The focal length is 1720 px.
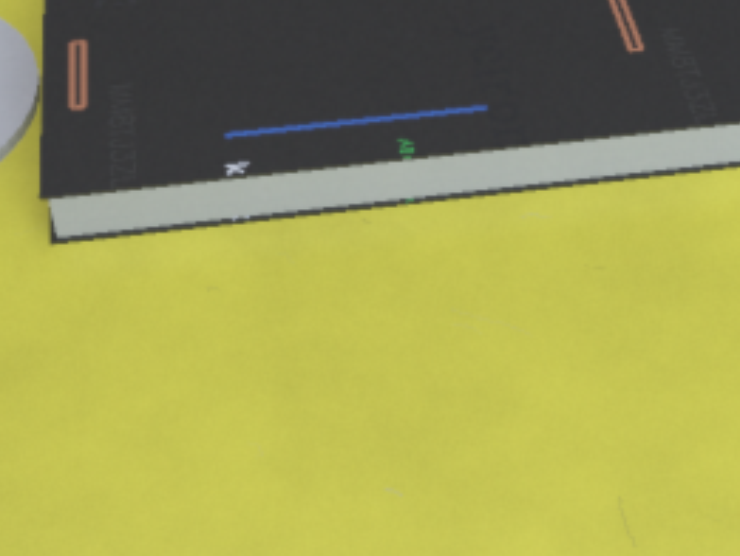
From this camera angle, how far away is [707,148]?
0.451 meters

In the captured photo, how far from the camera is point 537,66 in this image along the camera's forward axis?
18.17 inches

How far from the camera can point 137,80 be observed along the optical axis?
18.22 inches

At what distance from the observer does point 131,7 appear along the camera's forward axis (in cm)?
48.6

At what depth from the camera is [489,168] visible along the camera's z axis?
44.6cm
